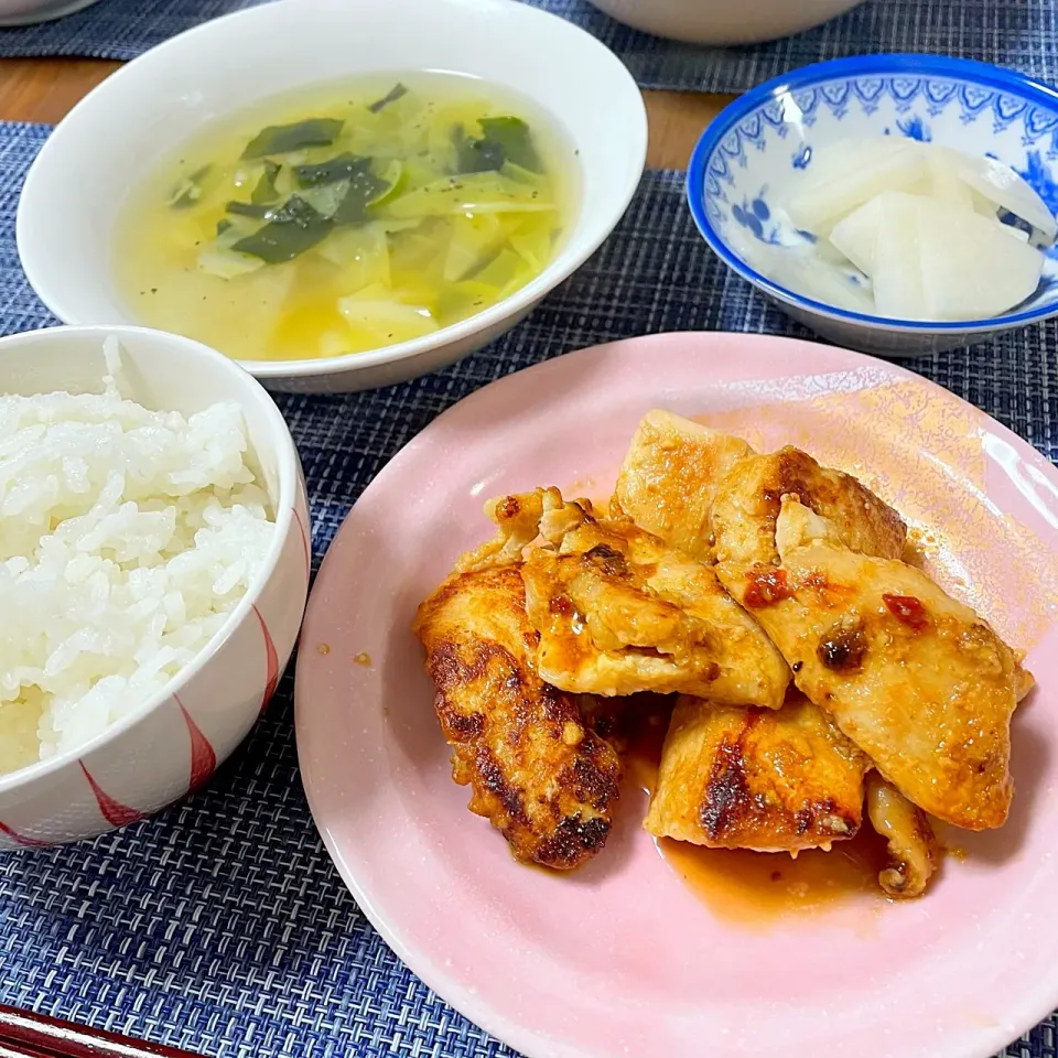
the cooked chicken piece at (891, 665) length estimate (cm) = 7.3
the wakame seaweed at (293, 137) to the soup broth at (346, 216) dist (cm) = 4.2
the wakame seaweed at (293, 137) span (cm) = 3.2
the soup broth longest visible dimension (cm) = 13.5
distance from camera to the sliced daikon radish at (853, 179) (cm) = 41.4
